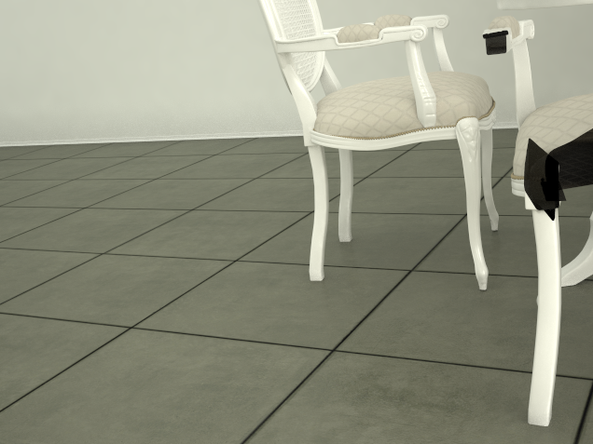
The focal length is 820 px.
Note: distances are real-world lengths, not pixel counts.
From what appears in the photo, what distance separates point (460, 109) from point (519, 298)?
520mm

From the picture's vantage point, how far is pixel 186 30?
5.40 m

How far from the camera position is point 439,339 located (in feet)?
6.65

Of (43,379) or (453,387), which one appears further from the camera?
(43,379)

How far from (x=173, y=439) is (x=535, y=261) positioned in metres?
1.29

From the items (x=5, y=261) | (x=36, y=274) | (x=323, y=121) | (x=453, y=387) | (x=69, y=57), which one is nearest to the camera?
(x=453, y=387)

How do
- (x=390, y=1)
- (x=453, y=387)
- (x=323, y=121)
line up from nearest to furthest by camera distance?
(x=453, y=387) → (x=323, y=121) → (x=390, y=1)

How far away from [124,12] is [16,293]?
3.34m

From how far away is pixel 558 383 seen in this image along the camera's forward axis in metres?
1.76

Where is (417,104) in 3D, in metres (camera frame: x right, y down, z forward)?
(0.32, -0.31, 2.21)

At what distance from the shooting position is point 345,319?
2.20 meters

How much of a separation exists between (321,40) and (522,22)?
67 cm

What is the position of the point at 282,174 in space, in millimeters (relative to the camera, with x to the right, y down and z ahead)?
(-73, -238, 4113)

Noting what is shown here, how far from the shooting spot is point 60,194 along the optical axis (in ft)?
14.0

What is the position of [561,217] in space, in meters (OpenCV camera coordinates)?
(0.90, -0.02, 2.89)

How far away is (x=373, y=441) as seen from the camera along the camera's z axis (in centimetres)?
161

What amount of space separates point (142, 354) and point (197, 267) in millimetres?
688

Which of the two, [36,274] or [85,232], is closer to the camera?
[36,274]

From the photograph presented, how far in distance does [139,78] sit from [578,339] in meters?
4.30

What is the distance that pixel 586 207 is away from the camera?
298 centimetres

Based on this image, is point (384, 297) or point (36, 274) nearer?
point (384, 297)

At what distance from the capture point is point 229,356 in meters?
2.05

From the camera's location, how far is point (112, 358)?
6.91ft
